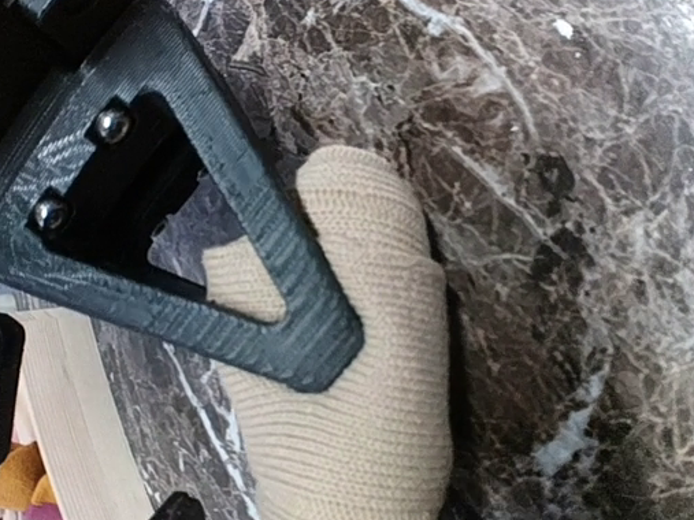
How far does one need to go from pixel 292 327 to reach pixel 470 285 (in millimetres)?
47

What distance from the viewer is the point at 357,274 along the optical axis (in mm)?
83

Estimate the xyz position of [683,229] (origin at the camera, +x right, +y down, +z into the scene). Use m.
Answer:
(0.066, -0.006, 0.075)

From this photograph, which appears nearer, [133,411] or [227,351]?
[227,351]

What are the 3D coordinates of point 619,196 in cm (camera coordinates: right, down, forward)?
(5.5, -1.3, 8.4)

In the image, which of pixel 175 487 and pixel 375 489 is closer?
pixel 375 489

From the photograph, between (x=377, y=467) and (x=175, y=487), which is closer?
(x=377, y=467)

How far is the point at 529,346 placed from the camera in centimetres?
9.8

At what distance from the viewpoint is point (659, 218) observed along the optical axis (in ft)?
0.258

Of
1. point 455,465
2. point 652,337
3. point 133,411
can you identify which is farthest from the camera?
point 133,411

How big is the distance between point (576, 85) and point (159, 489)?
0.259m

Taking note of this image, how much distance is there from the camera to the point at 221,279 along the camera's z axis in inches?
3.35

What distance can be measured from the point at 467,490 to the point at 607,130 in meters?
0.091

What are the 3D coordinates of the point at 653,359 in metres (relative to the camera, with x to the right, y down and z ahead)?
(0.062, 0.020, 0.080)

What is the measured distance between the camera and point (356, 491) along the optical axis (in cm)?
7.2

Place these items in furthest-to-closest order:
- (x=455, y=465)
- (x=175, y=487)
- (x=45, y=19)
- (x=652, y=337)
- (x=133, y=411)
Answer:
(x=133, y=411) → (x=175, y=487) → (x=455, y=465) → (x=652, y=337) → (x=45, y=19)

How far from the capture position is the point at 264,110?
148 mm

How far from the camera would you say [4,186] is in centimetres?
7.1

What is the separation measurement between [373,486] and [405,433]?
0.42 inches

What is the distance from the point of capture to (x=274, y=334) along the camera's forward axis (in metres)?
0.080

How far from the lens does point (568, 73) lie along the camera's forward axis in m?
0.088

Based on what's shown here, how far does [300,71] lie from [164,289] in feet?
0.283

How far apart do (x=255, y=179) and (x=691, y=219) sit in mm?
84
